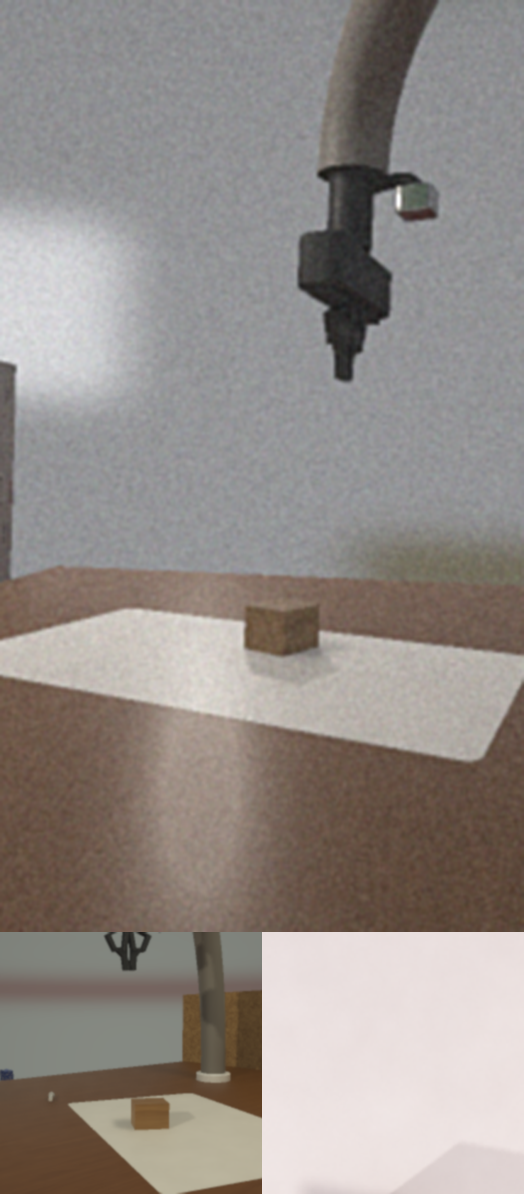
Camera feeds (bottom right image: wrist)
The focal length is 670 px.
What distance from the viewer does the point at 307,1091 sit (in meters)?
0.382

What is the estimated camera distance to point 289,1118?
0.381 metres

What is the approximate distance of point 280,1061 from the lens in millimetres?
382

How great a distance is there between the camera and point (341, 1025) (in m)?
0.385

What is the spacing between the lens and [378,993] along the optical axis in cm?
38.7
